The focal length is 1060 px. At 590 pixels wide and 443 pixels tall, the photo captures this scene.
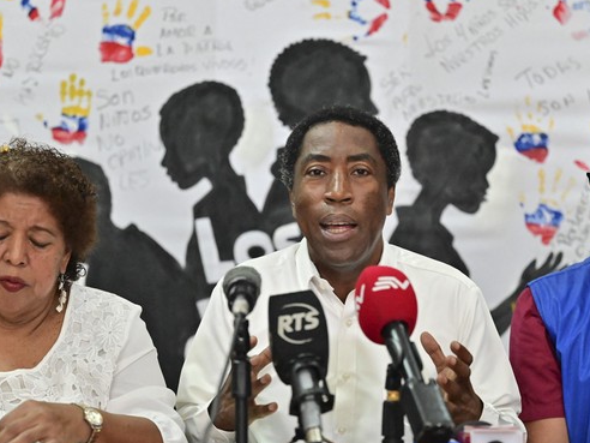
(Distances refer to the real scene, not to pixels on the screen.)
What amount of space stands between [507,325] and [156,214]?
139 cm

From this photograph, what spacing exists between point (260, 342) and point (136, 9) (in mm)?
1490

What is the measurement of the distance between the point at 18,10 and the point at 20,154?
1.05 metres

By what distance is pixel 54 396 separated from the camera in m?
2.97

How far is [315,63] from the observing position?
158 inches

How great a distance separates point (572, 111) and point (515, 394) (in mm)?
1275

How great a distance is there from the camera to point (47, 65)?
13.2 feet

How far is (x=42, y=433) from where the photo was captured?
8.09ft

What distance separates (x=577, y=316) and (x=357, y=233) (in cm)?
77

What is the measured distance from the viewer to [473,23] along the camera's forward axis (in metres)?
3.99

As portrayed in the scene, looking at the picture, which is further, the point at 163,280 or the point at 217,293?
the point at 163,280

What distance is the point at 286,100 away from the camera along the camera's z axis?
401 centimetres

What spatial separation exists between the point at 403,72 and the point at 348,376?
1277 mm

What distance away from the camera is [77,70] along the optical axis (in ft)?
13.2

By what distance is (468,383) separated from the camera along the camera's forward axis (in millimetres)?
2747

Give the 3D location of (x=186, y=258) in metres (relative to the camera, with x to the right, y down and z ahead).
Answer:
(-0.41, 0.14, 4.00)

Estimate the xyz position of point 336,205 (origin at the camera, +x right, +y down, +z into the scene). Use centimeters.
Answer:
(13, -5, 334)

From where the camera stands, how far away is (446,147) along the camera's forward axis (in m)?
3.97

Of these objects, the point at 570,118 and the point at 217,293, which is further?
the point at 570,118

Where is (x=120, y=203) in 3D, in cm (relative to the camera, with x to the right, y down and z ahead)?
(-66, -7, 402)

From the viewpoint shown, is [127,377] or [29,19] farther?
[29,19]
